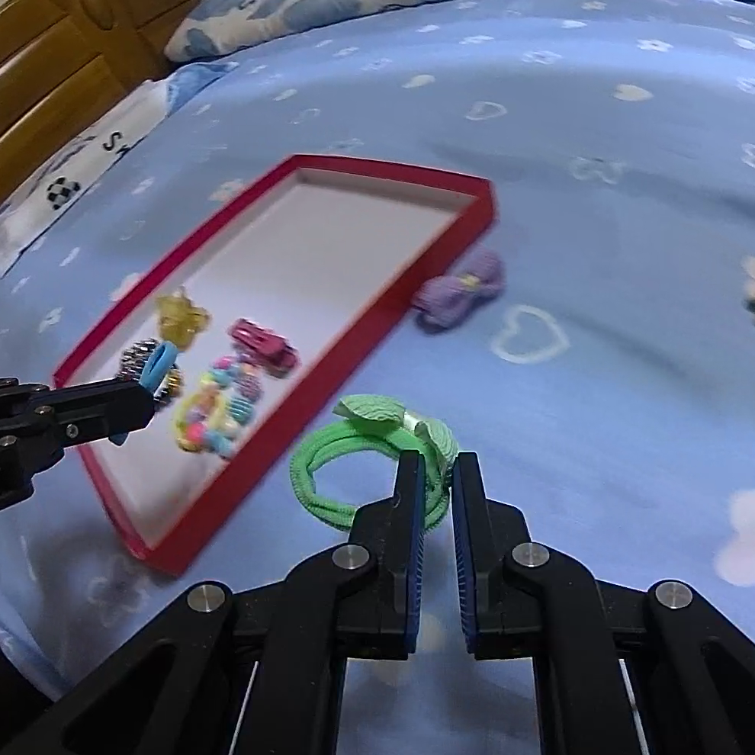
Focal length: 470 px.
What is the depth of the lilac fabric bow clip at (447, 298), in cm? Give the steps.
Actual span ≈ 5.3 cm
Opposite edges: (418, 318), (502, 263)
Span in pixels = √((502 - 418)² + (318 - 263)²) = 100 px
Depth = focal length · actual span / span in pixels = 470 · 5.3 / 100 = 24.9 cm
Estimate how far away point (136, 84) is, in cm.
102.6
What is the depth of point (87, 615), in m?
0.170
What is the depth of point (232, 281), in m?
0.329
